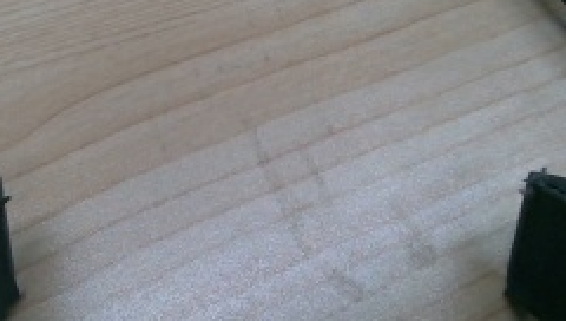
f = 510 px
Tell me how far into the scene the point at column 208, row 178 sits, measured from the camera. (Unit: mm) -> 104 millimetres.
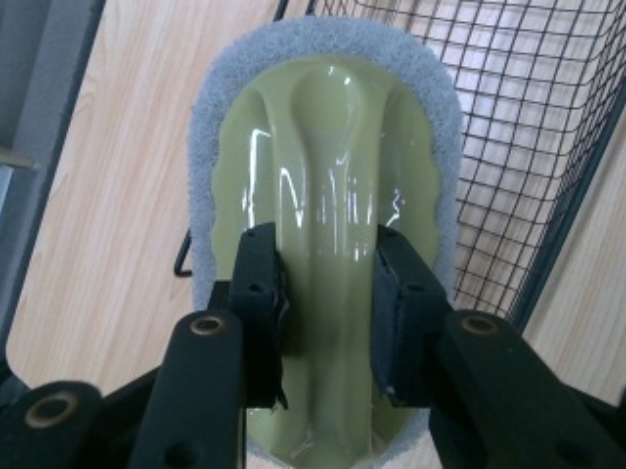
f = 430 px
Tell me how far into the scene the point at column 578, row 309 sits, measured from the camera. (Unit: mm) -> 242 millimetres.
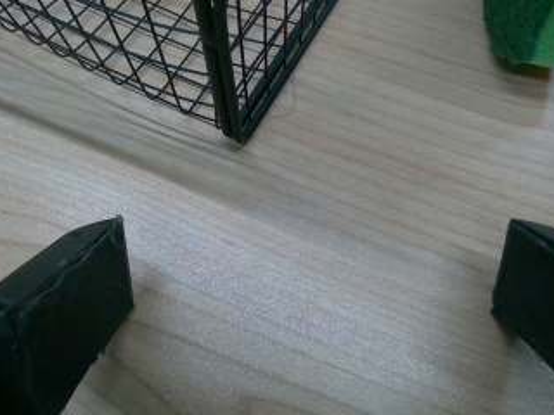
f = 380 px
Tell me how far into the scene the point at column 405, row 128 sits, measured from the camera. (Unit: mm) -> 120 millimetres.
